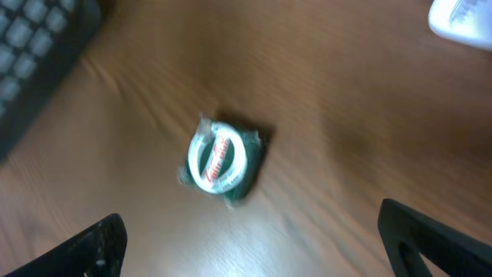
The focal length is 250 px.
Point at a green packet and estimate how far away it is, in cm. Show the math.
Position in the image: (226, 150)
Endpoints: (189, 144), (256, 173)
Apparent size = sqrt((256 - 189)^2 + (173 - 144)^2) = 73 px
Physical size ≈ 6.8 cm
Distance from the camera = focal length * physical size / apparent size = 250 * 6.8 / 73 = 23.3 cm
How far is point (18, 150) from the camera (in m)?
0.372
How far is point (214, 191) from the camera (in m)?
0.217
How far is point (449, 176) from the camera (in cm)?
17.7
